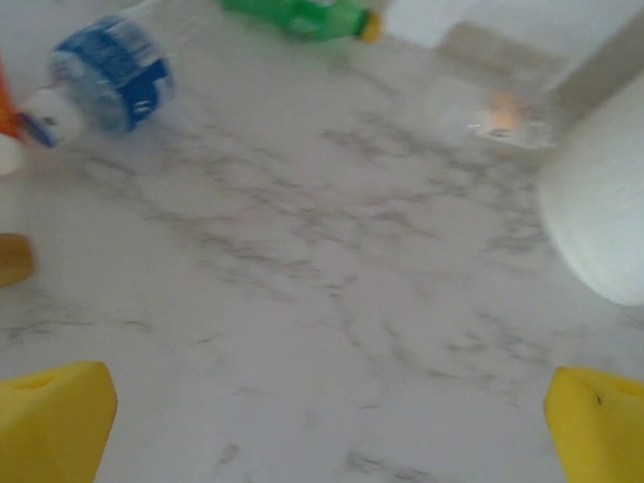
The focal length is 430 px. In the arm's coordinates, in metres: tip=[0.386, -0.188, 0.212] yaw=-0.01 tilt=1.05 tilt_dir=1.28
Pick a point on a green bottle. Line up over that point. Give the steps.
Green bottle: pixel (311, 15)
Going straight down, the gripper lands at: (186, 434)
Gap right in the picture ≈ 0.047 m
Gap up in the picture ≈ 0.354 m
Picture right, in the arm's axes = (cos(yaw), sin(yaw)) = (cos(-0.01), sin(-0.01)) = (1.000, -0.010)
Picture up, in the arm's axes = (-sin(yaw), cos(yaw)) = (0.010, 1.000)
Move = gap right · picture right + gap up · picture up = 0.047 · (1.000, -0.010) + 0.354 · (0.010, 1.000) = (0.051, 0.354) m
Goal = tip + move = (0.386, -0.188) + (0.051, 0.354) = (0.437, 0.166) m
Length of the move = √(0.051² + 0.354²) = 0.358 m
Lined up before the move (within 0.02 m)? 0.358 ≥ 0.02, so no
